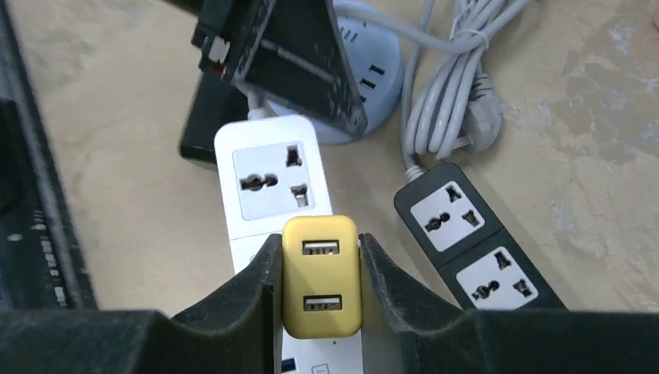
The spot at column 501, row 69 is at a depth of 287 mm.
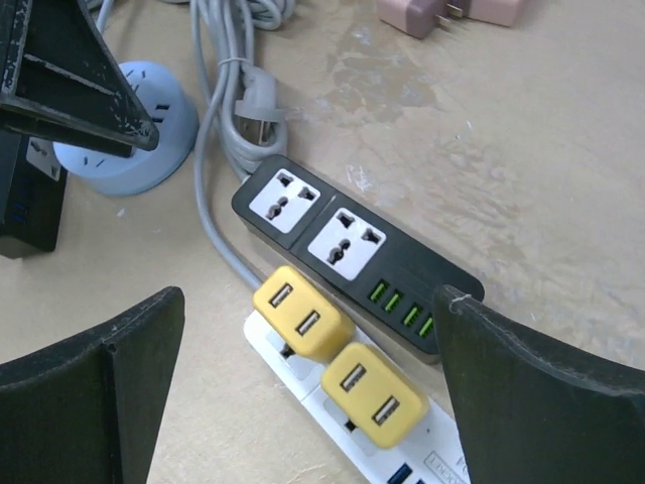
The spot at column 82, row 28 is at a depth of 226 mm.
